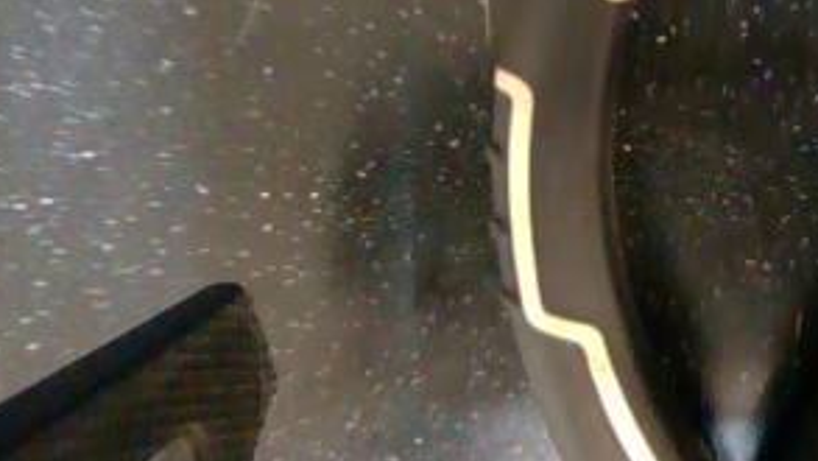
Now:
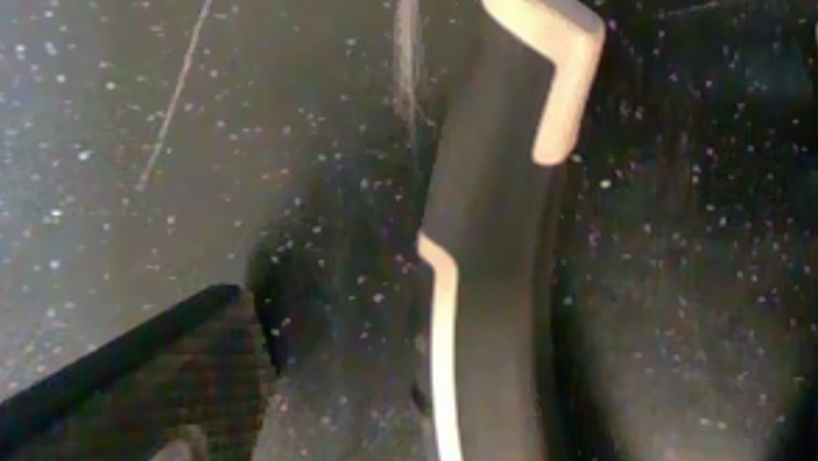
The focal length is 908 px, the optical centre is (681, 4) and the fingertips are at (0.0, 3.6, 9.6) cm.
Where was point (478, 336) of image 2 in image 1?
[551, 158]
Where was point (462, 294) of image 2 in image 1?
[536, 121]
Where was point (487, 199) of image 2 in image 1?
[559, 33]
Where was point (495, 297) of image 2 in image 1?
[566, 123]
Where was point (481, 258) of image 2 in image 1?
[554, 87]
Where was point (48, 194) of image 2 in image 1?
[160, 46]
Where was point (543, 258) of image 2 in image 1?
[609, 95]
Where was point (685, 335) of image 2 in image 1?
[733, 180]
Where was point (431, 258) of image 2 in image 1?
[508, 88]
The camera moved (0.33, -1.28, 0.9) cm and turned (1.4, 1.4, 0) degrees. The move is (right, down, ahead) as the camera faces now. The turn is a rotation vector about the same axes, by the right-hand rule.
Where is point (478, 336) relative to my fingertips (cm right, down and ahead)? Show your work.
Match in image 1: (551, 158)
Lens distortion: small
Without the rotation = (551, 158) rotated by (-1.4, -1.4, 0) degrees = (528, 182)
Disparity in y = 182 - 336 = -154 px
Pixels from centre = 182 - 4 = 178 px
Depth = (focal length * move down - pixels from centre * move ahead) / disparity = (908 * (-1.28) - 178 * 0.9) / (-154) = (-1162.24 - 160.2) / (-154) = -1322.44 / (-154) = 8.6 cm
Right of the camera = (x - centre x) * depth / focal length = (478 - 681) * 8.6 / 908 = -1.9 cm
Down from the camera = (y - centre y) * depth / focal length = (336 - 4) * 8.6 / 908 = 3.1 cm
From the fingertips = (right, down, depth) - fingertips = (-1.9, 3.1, 8.6) - (0.0, 3.6, 9.6) = (-1.9, -0.5, -1.0) cm
Between the fingers? yes
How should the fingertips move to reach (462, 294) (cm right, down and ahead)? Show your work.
Match in image 1: (536, 121)
Lens distortion: small
Without the rotation = (536, 121) rotated by (-1.4, -1.4, 0) degrees = (513, 144)
Disparity in y = 144 - 294 = -150 px
Pixels from centre = 144 - 4 = 140 px
Depth = (focal length * move down - pixels from centre * move ahead) / disparity = (908 * (-1.28) - 140 * 0.9) / (-150) = (-1162.24 - 126) / (-150) = -1288.24 / (-150) = 8.6 cm
Right of the camera = (x - centre x) * depth / focal length = (462 - 681) * 8.6 / 908 = -2.1 cm
Down from the camera = (y - centre y) * depth / focal length = (294 - 4) * 8.6 / 908 = 2.7 cm
From the fingertips = (right, down, depth) - fingertips = (-2.1, 2.7, 8.6) - (0.0, 3.6, 9.6) = (-2.1, -0.9, -1.0) cm
Between the fingers? maybe
